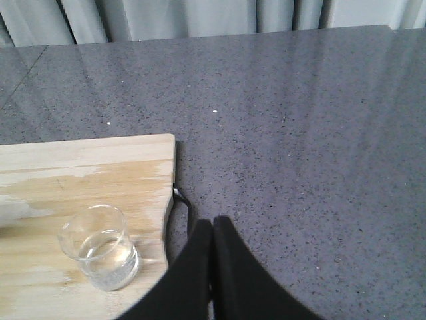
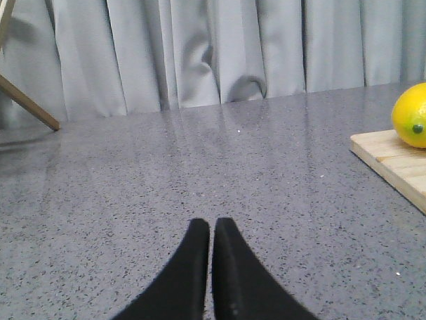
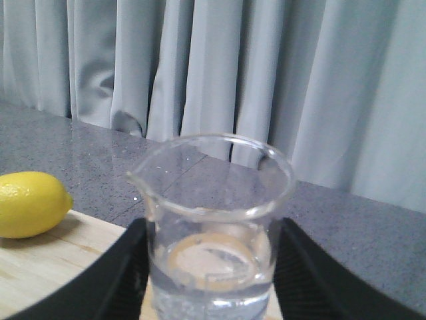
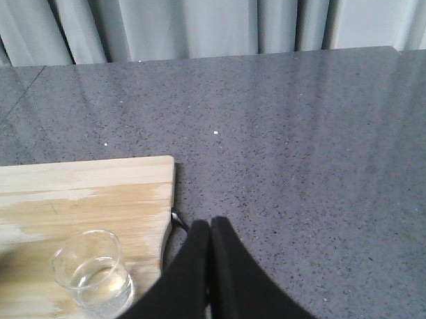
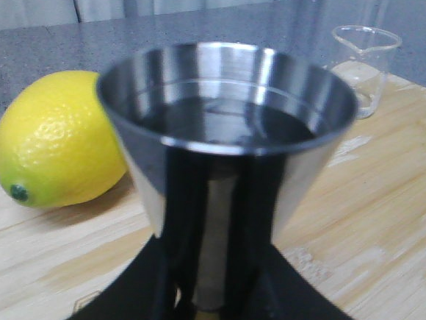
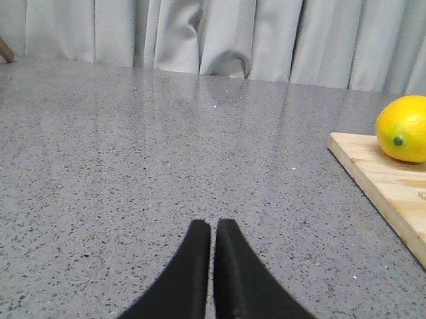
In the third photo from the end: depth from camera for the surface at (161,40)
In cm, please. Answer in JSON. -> {"value_cm": 64.6}
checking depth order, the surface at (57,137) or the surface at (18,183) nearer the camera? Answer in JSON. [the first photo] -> {"value": "surface at (18,183)"}
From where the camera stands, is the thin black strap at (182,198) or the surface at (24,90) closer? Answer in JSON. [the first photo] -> {"value": "thin black strap at (182,198)"}
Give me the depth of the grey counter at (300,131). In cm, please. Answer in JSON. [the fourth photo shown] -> {"value_cm": 47.2}
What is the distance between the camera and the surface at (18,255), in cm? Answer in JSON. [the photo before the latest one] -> {"value_cm": 17.0}
